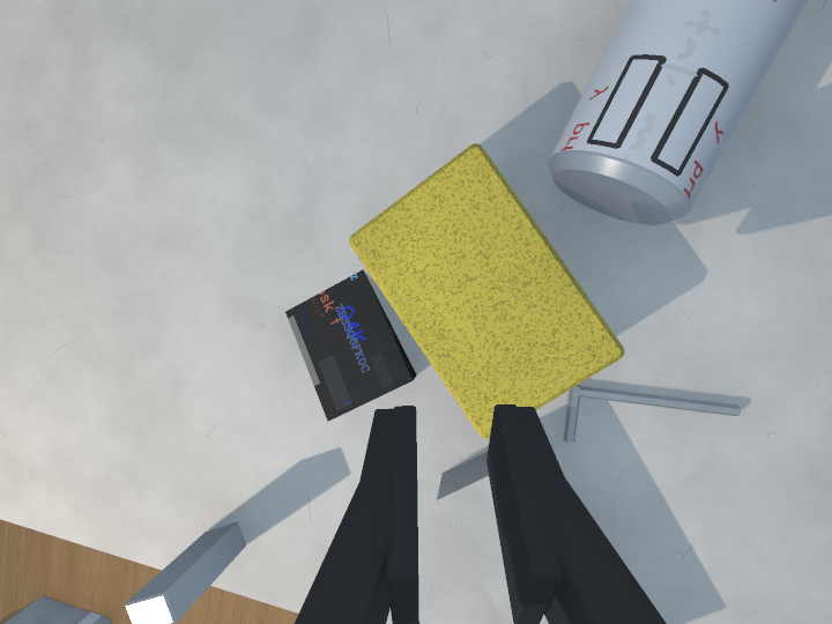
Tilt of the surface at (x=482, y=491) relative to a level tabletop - 0 deg
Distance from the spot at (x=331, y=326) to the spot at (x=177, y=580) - 13 cm
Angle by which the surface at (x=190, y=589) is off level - 90 deg
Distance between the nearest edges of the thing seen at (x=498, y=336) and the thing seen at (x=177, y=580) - 14 cm
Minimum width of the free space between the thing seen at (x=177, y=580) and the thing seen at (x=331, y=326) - 8 cm
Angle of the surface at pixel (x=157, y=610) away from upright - 90 deg
